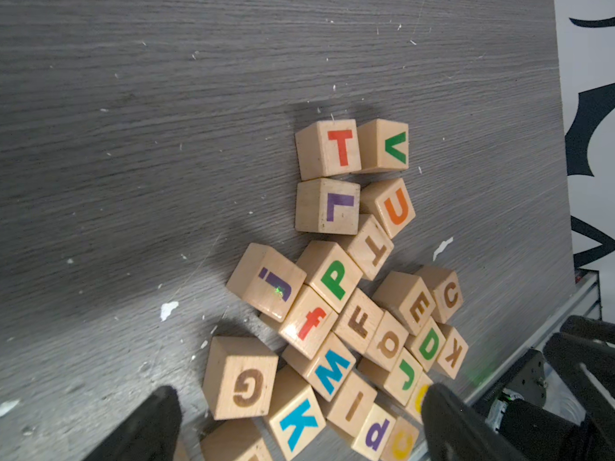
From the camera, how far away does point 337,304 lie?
18.1 centimetres

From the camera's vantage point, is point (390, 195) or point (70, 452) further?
point (390, 195)

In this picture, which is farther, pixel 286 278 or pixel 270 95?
pixel 270 95

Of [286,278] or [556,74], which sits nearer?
[286,278]

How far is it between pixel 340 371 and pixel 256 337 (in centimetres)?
5.5

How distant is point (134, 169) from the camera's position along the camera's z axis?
0.482ft

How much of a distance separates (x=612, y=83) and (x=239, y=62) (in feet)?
1.764

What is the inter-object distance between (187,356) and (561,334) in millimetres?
199

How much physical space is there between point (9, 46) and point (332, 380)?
0.721 ft

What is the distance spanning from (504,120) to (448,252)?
16.4 cm

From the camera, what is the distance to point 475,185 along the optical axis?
313mm

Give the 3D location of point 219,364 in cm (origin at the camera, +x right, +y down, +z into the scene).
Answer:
(-4.6, 6.5, 15.1)

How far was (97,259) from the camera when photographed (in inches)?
5.47

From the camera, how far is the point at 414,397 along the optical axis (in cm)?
22.1

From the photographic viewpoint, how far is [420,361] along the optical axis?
8.87 inches

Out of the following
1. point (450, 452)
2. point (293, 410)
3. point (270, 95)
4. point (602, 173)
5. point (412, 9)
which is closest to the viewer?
point (450, 452)

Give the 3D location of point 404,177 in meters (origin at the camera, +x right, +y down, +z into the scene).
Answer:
(0.081, -0.041, 0.256)

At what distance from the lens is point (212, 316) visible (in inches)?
6.68

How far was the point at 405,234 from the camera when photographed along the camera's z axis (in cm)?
25.7

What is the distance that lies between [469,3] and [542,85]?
167 millimetres

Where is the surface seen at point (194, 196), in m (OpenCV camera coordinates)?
(-0.063, -0.018, 0.163)

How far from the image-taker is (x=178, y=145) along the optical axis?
6.22 inches

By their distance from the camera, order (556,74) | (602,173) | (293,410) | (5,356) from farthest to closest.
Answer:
1. (602,173)
2. (556,74)
3. (293,410)
4. (5,356)
